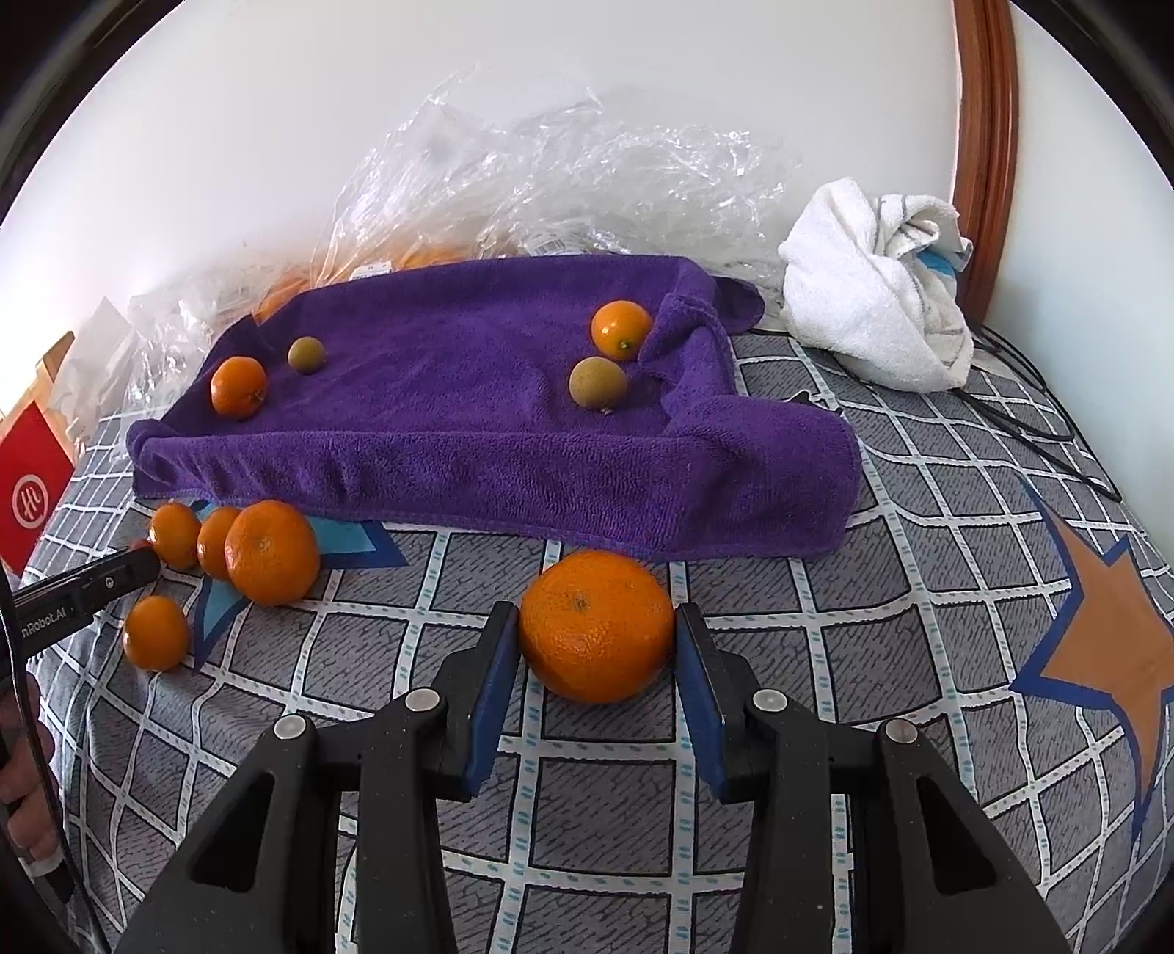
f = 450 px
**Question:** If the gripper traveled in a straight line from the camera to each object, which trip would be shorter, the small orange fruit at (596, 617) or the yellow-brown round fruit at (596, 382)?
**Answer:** the small orange fruit

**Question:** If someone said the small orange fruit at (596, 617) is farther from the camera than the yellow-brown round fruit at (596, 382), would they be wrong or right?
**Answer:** wrong

